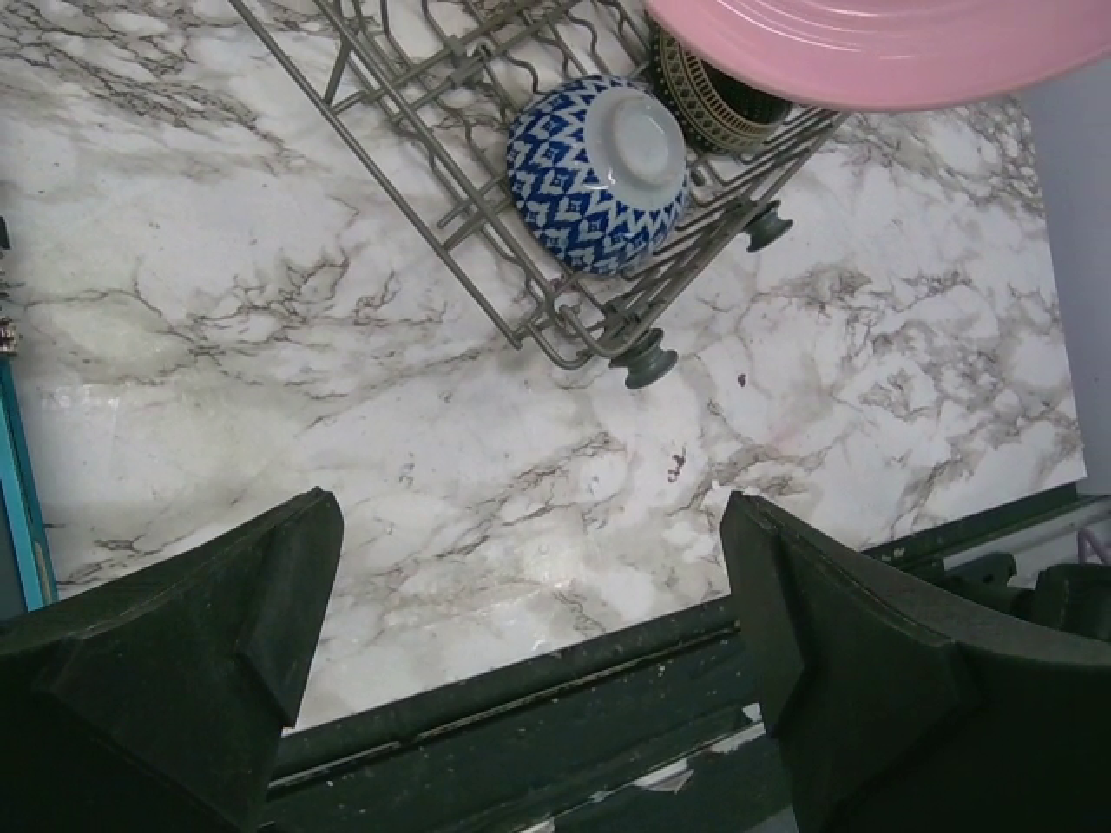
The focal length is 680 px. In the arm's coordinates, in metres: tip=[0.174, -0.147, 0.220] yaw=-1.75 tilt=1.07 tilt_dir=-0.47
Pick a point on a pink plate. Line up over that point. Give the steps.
Pink plate: pixel (830, 52)
Where the gripper would land: (342, 509)
Gap right in the picture ≈ 0.092 m
Gap up in the picture ≈ 0.135 m
Picture right, in the arm's axes = (cos(yaw), sin(yaw)) = (cos(-1.75), sin(-1.75)) = (-0.178, -0.984)
Picture up, in the arm's axes = (-sin(yaw), cos(yaw)) = (0.984, -0.178)
Move = gap right × picture right + gap up × picture up = 0.092 × (-0.178, -0.984) + 0.135 × (0.984, -0.178) = (0.116, -0.115) m
New position = tip + move = (0.174, -0.147) + (0.116, -0.115) = (0.290, -0.262) m
Length of the move = √(0.116² + (-0.115)²) = 0.163 m
Lined up before moving (within 0.02 m)? 0.163 ≥ 0.02, so no
